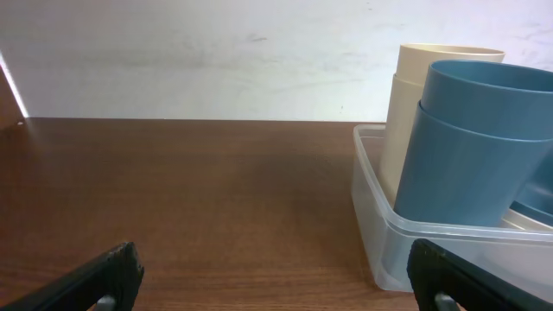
Is the blue cup near (469, 168) on the gripper's right or left side? Tell me briefly.
Confirmed: right.

left or right for the container near (511, 251)
Answer in a sentence.
I'd say right.

Let me know the depth of the container near (511, 251). Answer in a sentence.
That's 0.215 meters.

Please estimate how far the blue cup near (469, 168) lies ahead of the gripper tips along its pointing axis. Tell me briefly.
About 0.096 meters.

